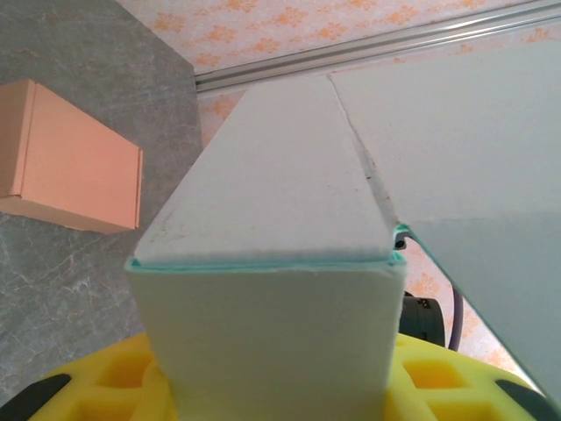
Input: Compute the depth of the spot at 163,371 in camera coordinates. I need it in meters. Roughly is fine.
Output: ~0.06 m
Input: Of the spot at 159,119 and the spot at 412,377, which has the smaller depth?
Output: the spot at 412,377
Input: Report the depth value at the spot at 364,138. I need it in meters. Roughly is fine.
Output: ~0.08 m
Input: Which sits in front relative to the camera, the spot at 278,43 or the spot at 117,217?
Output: the spot at 117,217
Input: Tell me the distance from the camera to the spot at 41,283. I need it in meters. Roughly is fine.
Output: ~0.32 m
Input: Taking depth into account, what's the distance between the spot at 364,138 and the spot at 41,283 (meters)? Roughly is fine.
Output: ~0.35 m
